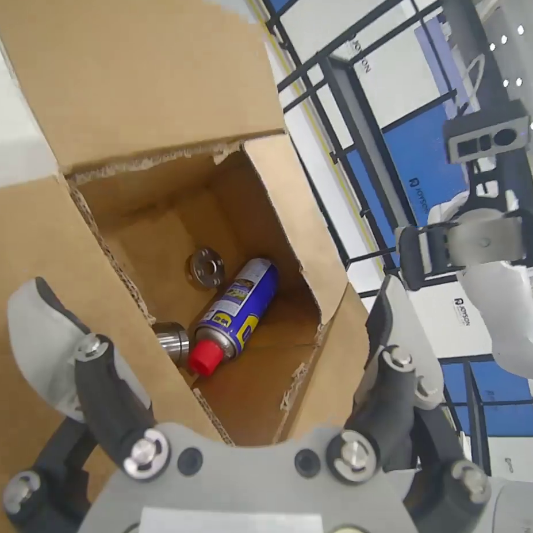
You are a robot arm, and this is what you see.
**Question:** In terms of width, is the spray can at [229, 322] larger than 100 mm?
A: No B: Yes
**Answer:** A

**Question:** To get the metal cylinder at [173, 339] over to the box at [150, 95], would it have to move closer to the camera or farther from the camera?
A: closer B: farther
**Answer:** A

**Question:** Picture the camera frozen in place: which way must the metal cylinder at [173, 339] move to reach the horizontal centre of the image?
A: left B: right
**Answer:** B

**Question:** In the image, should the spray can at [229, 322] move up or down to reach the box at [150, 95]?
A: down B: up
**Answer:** B

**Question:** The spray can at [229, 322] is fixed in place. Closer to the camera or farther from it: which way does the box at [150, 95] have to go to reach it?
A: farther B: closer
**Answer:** A

